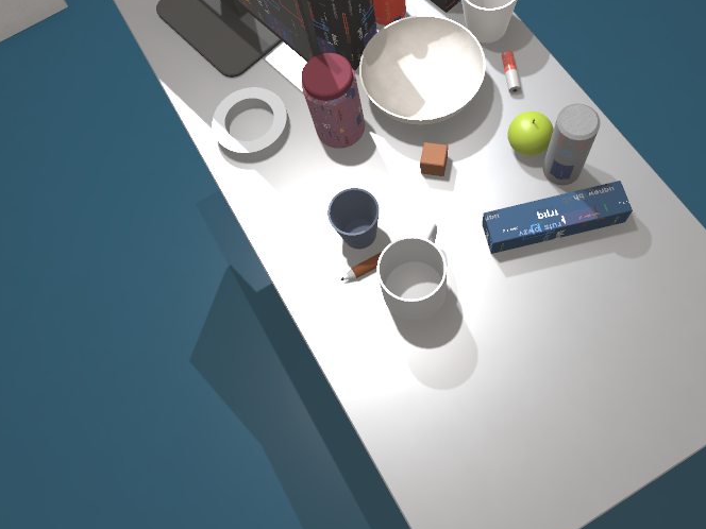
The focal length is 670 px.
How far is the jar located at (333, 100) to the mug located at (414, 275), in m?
approx. 0.261 m

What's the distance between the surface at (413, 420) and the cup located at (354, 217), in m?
approx. 0.293 m

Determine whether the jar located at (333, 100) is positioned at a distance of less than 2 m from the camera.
yes

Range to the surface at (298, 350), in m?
approx. 1.863 m

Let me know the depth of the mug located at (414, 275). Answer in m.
approx. 0.926 m

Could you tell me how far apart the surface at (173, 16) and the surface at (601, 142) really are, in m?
approx. 0.720 m

